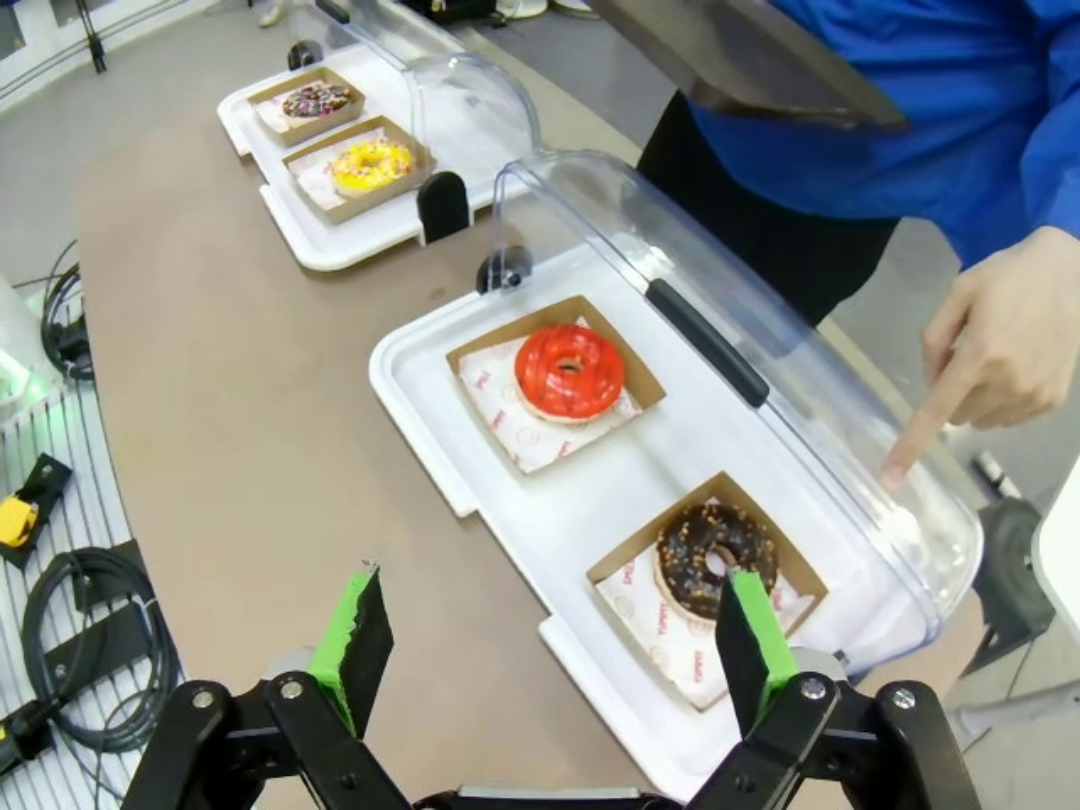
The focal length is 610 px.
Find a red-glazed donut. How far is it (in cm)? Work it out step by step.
Location: (567, 370)
Opposite edges: (515, 372), (623, 372)
Size in the image = 623 - 515 = 108 px
Physical size ≈ 9.0 cm
Depth = focal length × physical size / size in the image = 610 × 9.0 / 108 = 50.8 cm
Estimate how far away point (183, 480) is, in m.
0.47
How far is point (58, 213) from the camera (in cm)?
185.5
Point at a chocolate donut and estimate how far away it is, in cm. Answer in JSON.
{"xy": [706, 530], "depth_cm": 43.8}
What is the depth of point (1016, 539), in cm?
104.1
